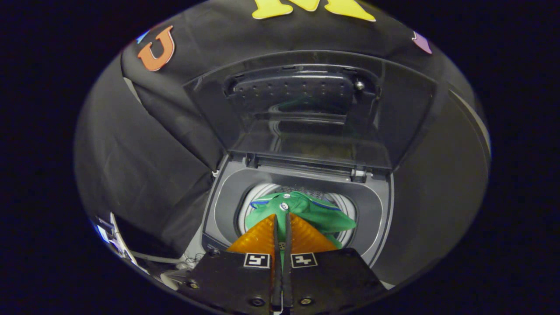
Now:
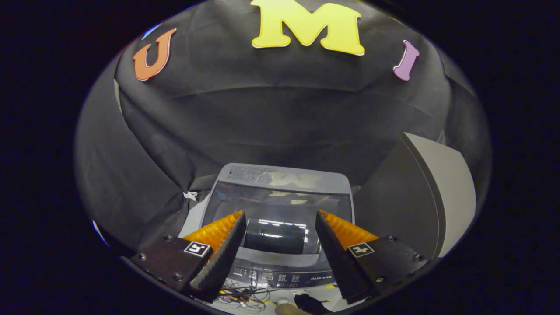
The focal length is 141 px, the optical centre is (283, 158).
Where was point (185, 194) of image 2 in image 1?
[214, 173]
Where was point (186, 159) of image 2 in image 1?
[214, 137]
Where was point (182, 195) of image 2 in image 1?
[211, 174]
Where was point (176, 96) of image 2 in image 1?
[192, 77]
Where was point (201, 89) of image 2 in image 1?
[215, 66]
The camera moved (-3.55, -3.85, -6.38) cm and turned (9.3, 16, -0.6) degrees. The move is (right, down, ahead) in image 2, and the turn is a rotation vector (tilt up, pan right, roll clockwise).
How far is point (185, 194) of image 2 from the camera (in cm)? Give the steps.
Same point in image 1: (214, 173)
Lens distortion: too large to triangulate
Estimated depth: about 92.6 cm
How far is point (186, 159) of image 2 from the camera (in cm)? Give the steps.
Same point in image 1: (214, 137)
Lens distortion: too large to triangulate
Estimated depth: about 72.5 cm
